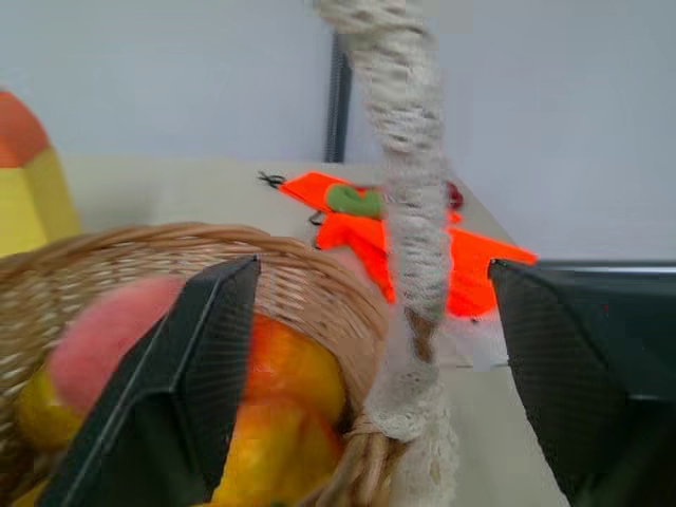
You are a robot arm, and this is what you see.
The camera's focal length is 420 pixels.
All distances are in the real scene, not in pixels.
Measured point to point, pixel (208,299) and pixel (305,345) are 0.15 m apart.
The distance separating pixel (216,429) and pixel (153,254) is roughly 0.19 m.
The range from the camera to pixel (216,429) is 0.07 m.
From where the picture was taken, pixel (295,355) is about 0.21 m away.
